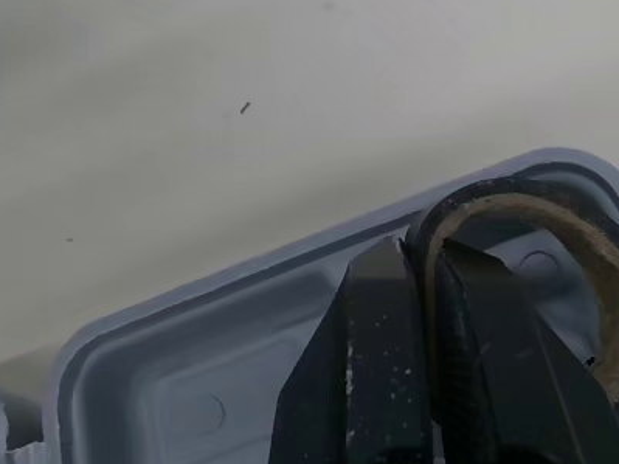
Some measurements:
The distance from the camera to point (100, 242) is 170 mm.
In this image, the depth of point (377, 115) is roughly 156 mm.
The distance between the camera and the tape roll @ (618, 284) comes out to 99 mm.
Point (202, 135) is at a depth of 172 mm.
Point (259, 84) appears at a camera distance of 172 mm.
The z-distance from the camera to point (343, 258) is 127 mm.
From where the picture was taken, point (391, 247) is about 88 mm away.
